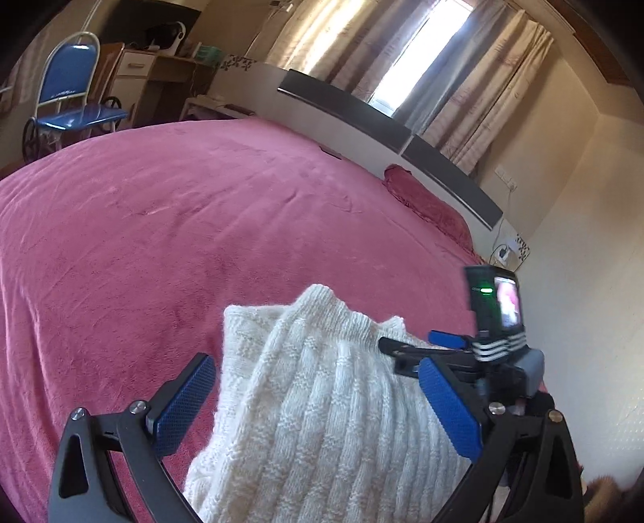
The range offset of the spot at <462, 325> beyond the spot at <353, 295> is 13.3 cm.
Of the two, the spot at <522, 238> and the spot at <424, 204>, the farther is the spot at <522, 238>.
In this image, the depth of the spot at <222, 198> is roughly 36.5 cm.
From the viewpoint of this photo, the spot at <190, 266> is 23.6 cm away.
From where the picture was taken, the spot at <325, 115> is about 142.8 cm away.
